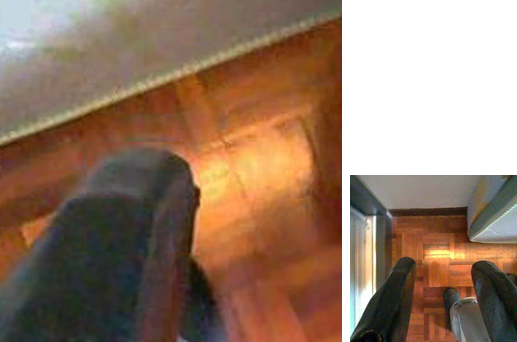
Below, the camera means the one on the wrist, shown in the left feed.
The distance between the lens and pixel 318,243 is 0.65 m.
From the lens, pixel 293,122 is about 0.65 m away.
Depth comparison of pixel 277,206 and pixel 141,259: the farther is pixel 277,206.
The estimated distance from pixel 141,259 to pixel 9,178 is 0.63 m.
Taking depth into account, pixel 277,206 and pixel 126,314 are 0.60 m apart.
